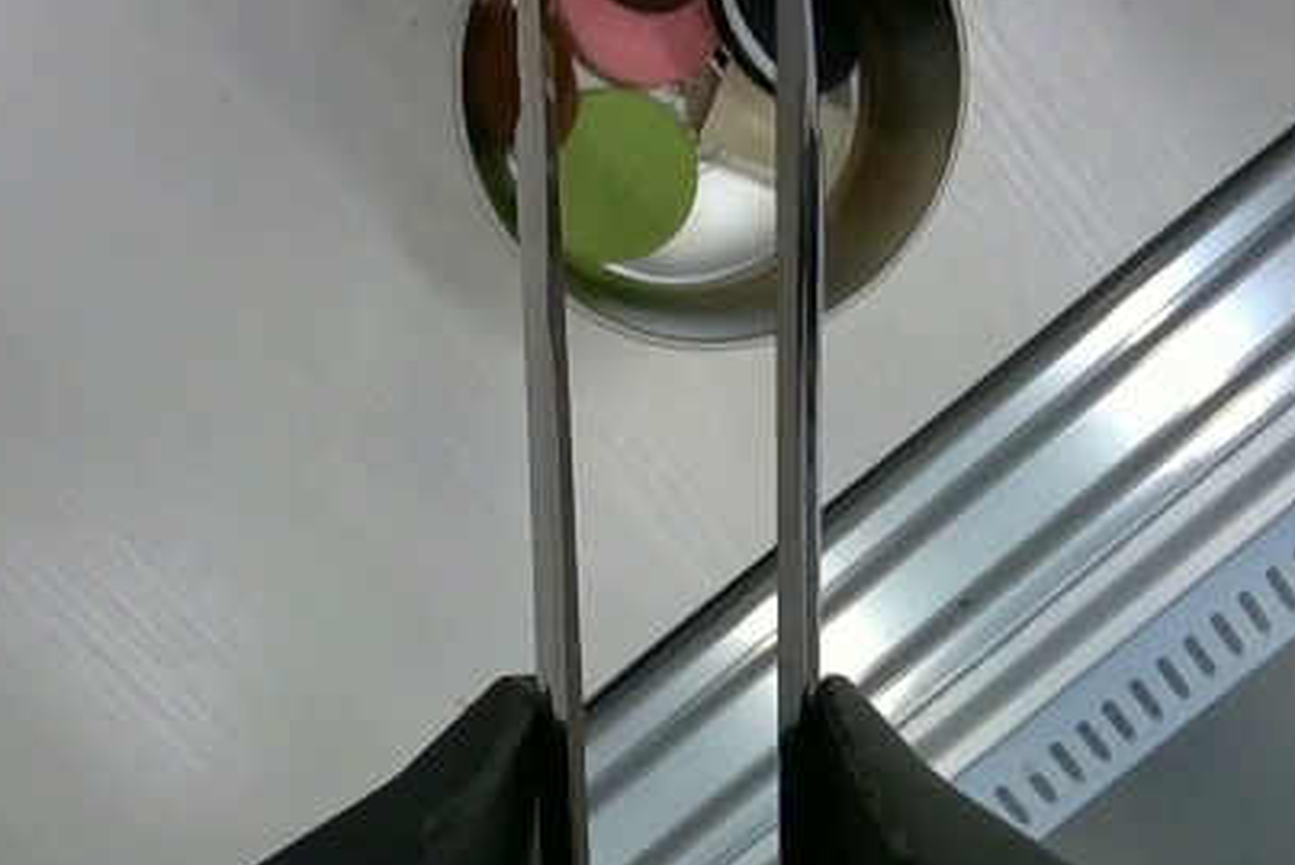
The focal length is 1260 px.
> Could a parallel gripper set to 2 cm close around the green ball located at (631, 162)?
No
